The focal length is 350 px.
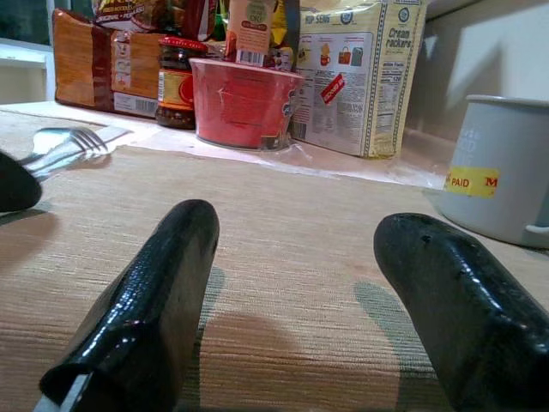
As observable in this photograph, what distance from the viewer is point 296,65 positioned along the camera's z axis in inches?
19.04

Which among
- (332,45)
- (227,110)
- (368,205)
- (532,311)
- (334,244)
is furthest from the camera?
(332,45)

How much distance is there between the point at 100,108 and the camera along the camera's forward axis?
503 mm

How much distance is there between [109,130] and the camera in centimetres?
36.3

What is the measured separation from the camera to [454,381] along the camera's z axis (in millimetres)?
73

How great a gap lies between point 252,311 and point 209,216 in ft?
0.117

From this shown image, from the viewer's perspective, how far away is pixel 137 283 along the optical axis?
0.061m

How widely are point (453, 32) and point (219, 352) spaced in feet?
1.775

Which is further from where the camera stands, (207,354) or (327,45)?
(327,45)

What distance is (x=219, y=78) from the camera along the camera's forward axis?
353 millimetres

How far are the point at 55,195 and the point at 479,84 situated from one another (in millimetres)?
443

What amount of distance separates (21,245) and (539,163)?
0.249 m

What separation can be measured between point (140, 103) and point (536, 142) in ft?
1.536

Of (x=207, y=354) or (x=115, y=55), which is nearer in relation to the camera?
(x=207, y=354)

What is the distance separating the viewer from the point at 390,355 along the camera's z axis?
0.327 ft

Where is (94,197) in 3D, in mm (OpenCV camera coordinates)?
(-95, -2, 183)

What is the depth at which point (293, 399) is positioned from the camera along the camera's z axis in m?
0.098

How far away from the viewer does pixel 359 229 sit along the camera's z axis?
19.4 cm

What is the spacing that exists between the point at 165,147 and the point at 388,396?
11.60 inches

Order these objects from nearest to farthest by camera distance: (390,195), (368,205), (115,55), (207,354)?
(207,354) < (368,205) < (390,195) < (115,55)

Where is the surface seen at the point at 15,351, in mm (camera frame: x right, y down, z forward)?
(-70, 41, 94)

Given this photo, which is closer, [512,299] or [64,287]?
[512,299]

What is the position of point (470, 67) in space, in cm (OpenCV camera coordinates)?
(24.5, -16.8, 42.9)
